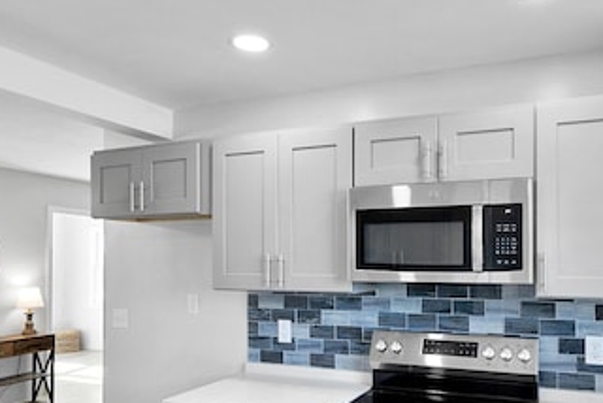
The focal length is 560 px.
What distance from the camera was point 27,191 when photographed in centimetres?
590

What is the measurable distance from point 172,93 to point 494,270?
6.28 ft

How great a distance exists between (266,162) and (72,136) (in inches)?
82.2

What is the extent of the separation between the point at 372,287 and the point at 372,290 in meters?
0.02

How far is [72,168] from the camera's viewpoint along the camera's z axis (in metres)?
5.54

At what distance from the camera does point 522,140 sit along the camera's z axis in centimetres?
209

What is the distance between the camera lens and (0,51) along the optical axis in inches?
98.3

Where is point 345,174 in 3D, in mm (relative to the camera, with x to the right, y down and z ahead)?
(201, -110, 2442)

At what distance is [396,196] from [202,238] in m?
1.33

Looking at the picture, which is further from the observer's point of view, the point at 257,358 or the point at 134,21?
the point at 257,358

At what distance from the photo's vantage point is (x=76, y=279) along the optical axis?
9.25 metres

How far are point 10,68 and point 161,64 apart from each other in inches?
23.1

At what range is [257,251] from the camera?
2649 millimetres

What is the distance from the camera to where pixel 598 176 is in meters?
1.95

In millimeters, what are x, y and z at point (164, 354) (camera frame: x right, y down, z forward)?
(-769, 892, 3266)

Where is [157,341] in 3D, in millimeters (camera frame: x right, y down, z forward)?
(-817, 822, 3301)

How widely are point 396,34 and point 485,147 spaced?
1.82 feet

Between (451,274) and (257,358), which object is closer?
(451,274)

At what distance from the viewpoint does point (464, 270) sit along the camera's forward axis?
6.91 feet

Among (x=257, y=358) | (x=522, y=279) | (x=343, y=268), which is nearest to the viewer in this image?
(x=522, y=279)

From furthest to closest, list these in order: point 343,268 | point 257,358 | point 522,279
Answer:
point 257,358 > point 343,268 > point 522,279

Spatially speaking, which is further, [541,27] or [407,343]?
[407,343]

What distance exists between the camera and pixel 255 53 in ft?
8.14
